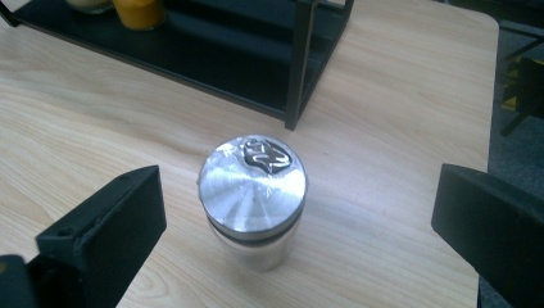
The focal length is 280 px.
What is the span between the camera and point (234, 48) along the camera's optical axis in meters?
0.369

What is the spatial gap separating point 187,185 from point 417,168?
0.766ft

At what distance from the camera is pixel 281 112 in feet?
1.034

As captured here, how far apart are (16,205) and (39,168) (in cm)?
4.0

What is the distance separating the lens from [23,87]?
0.335 meters

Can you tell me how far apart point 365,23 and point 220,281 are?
15.59 inches

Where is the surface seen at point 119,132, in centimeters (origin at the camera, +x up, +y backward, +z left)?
(2.3, -30.6, 16.7)

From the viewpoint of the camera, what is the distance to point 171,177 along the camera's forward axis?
0.279m

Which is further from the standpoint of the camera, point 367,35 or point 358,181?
point 367,35

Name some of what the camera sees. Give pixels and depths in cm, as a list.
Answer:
- metal-lidded jar (253, 198): 15.2 cm

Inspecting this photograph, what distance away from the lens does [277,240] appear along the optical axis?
0.163 metres

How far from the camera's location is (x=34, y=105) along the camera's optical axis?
0.321 m

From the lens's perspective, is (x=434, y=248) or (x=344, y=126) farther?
(x=344, y=126)

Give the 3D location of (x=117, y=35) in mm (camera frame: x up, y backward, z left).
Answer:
(161, -376, 209)

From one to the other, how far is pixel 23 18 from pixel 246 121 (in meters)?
0.362

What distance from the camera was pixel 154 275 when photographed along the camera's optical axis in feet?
0.767

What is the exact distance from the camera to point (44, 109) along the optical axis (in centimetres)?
31.9

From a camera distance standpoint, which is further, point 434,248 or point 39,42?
point 39,42
